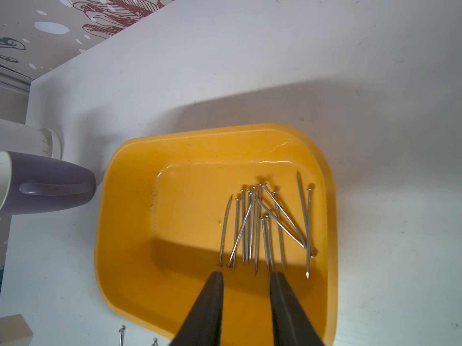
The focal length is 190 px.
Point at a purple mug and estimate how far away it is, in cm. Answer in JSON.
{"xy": [33, 184], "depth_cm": 25.1}
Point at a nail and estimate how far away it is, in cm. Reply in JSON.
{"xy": [228, 208], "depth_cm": 22.0}
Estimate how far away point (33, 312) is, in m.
0.37
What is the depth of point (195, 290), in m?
0.22
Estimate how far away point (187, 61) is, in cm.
28.0
